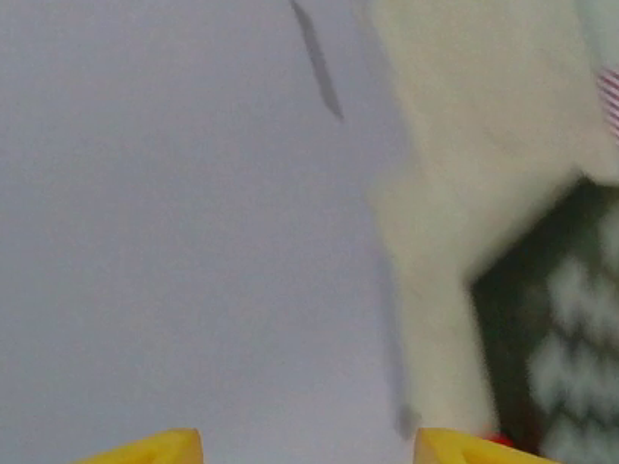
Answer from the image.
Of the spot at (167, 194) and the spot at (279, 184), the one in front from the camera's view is the spot at (167, 194).
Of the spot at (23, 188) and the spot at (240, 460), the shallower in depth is the spot at (23, 188).
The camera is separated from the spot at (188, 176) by twenty-five centimetres.
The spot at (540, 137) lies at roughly forty-four centimetres from the camera.
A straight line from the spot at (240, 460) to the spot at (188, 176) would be fourteen centimetres long.
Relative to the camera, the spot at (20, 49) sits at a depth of twenty centimetres.
